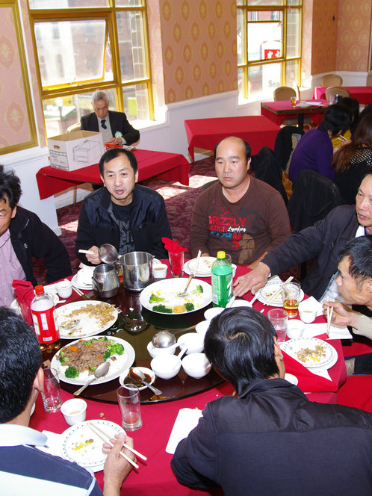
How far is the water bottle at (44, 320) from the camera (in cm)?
199.8
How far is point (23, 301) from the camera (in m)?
2.08
